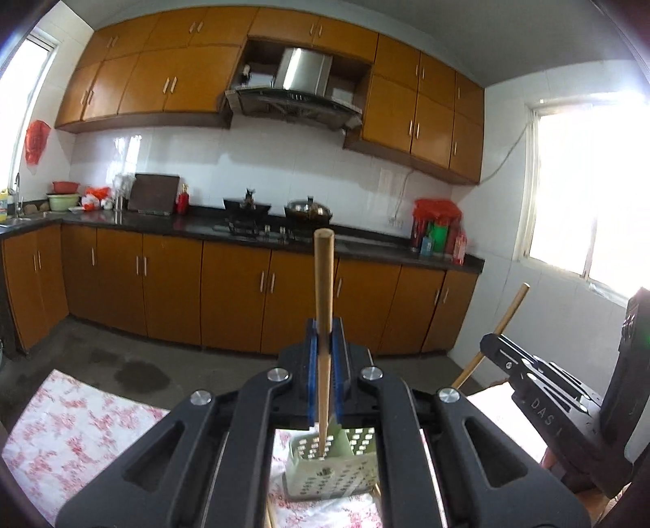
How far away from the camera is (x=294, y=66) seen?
1.23 metres

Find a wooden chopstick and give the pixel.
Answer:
(323,308)

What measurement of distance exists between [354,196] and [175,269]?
4.504 ft

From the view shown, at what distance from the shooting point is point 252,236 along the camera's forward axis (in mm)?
1293

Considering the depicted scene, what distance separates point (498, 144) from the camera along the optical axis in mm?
1470

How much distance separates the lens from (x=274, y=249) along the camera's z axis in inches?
50.52

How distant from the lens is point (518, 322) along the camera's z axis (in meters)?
1.25

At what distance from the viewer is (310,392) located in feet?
0.24

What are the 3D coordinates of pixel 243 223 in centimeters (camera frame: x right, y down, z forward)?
(-48.5, -25.1, 143.7)

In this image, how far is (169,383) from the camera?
101.7 cm

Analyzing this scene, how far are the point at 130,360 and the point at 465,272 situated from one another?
2.28 metres

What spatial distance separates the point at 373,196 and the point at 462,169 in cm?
77.1

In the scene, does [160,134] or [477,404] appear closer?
[477,404]

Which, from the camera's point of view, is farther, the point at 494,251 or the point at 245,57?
the point at 494,251

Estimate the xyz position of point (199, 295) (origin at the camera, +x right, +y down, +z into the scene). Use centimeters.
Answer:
(-68.2, 16.9, 124.9)

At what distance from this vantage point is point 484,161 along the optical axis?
1.64 meters

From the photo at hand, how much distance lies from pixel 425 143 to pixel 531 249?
1.09 m

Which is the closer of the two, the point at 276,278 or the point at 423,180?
the point at 276,278

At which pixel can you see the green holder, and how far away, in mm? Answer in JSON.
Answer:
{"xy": [325, 467], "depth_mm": 179}
